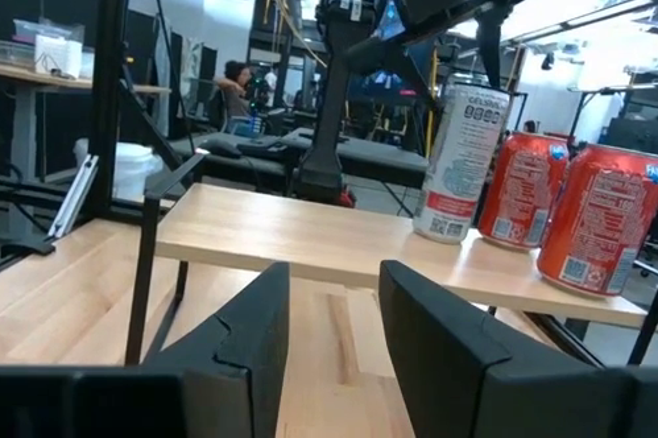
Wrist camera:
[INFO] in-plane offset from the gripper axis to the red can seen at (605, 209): right: 223 mm, down: 63 mm
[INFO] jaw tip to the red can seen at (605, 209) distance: 309 mm
